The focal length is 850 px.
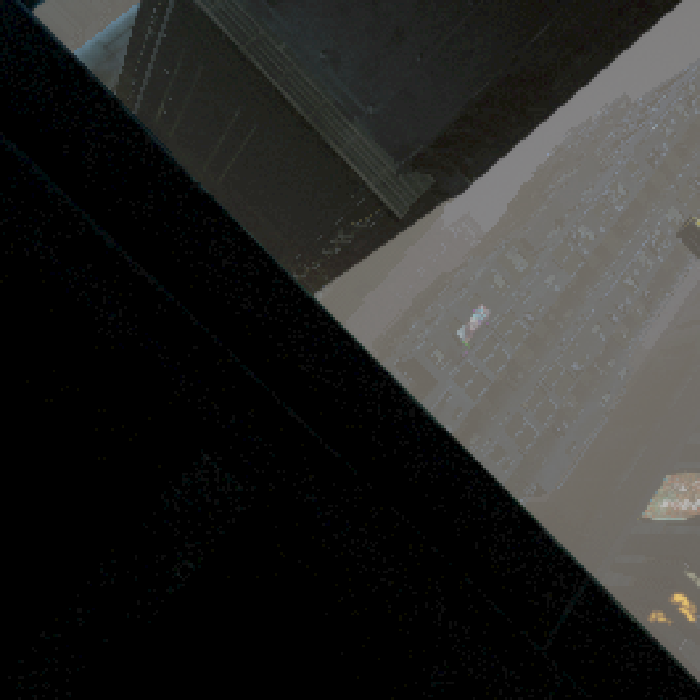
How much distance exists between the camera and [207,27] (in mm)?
13015

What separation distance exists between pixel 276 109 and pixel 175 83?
2.41 metres

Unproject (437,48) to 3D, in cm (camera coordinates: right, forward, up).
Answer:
(120, 1178, 408)

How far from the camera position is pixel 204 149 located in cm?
1586

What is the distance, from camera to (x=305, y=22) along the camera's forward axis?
1218 cm

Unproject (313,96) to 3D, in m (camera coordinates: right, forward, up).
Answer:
(-0.52, 12.47, 3.63)

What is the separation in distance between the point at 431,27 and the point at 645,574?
73378 millimetres

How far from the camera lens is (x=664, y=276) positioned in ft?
259

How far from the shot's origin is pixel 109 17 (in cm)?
6373

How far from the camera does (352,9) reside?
1189cm

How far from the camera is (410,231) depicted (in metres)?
74.2

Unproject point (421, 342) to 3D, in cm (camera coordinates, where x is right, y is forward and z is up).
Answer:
(583, 6850, 49)

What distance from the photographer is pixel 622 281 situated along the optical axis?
75.3m

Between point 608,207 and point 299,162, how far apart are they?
6707 cm

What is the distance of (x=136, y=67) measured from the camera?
16.0 metres
